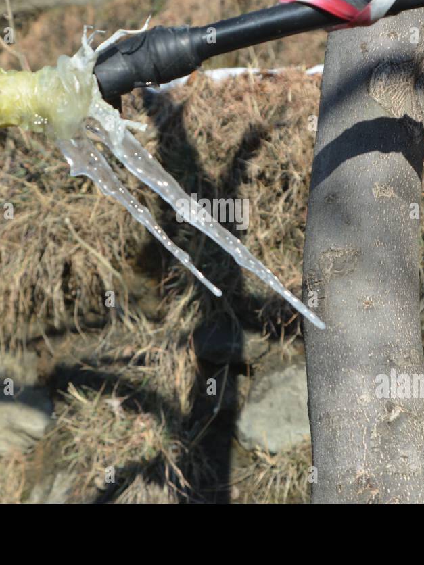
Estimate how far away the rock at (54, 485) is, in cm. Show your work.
Edges: (25, 502), (76, 475)
True span: about 32.9 cm
Apparent span = sqrt((76 - 25)^2 + (502 - 475)^2) = 58 px
Focal length: about 750 px
Distance from the camera = focal length * true span / apparent span = 750 * 32.9 / 58 = 425.4 cm
